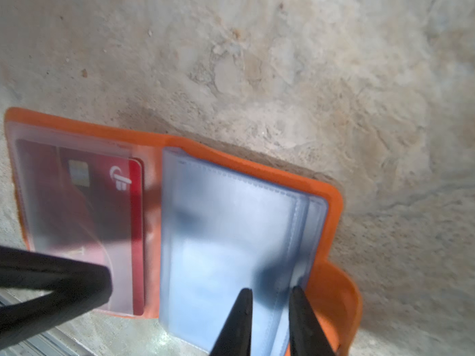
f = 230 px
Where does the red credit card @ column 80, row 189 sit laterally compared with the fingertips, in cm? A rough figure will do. Left: 8 cm
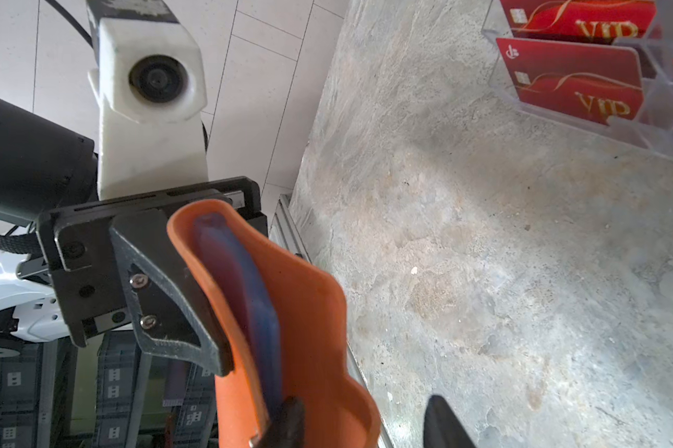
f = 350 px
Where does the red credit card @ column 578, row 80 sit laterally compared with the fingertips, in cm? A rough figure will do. Right: 12 cm
